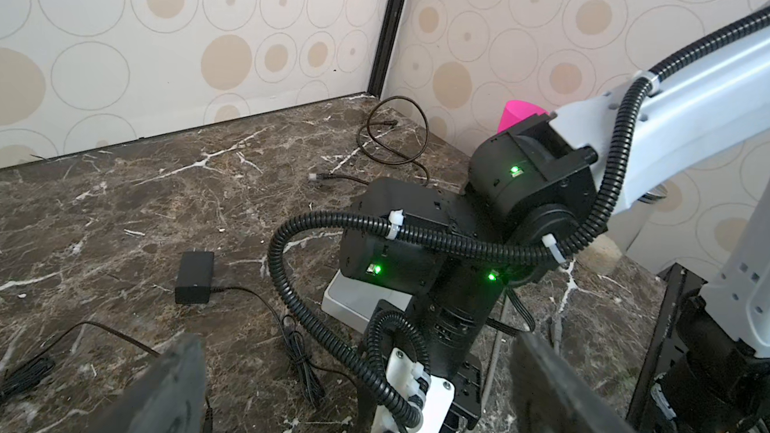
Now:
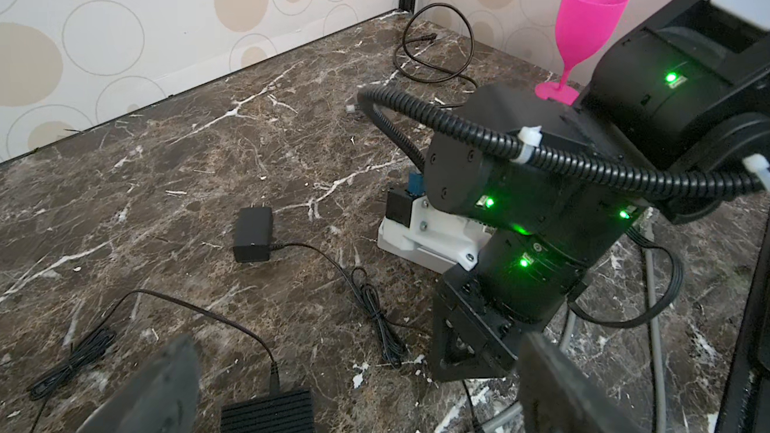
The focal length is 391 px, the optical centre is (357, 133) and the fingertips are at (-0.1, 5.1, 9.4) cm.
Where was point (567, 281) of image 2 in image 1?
[460, 338]
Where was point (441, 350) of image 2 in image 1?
[364, 409]
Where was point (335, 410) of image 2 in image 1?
out of view
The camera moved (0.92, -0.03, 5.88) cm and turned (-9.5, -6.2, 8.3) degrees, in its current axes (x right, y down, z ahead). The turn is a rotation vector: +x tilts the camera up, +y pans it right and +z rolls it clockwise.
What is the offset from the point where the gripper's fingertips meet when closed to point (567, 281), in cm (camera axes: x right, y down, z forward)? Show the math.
Same point in image 1: (460, 338)
Lens distortion: small, but non-square pixels can throw off triangulation
Estimated depth: about 23.3 cm
Right of the camera: about 12.5 cm
Down from the camera: about 8.3 cm
Offset = (right, down, depth) - fingertips = (12.5, 8.3, 23.3) - (-0.1, 5.1, 9.4) = (12.6, 3.2, 13.9) cm
Between the fingers? no
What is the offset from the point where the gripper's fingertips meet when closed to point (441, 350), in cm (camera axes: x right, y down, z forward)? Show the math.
Same point in image 1: (364, 409)
Lens distortion: small, but non-square pixels can throw off triangulation
Estimated depth: about 29.8 cm
Right of the camera: about 6.4 cm
Down from the camera: about 15.5 cm
Offset = (right, down, depth) - fingertips = (6.4, 15.5, 29.8) - (-0.1, 5.1, 9.4) = (6.5, 10.4, 20.4) cm
Between the fingers? no
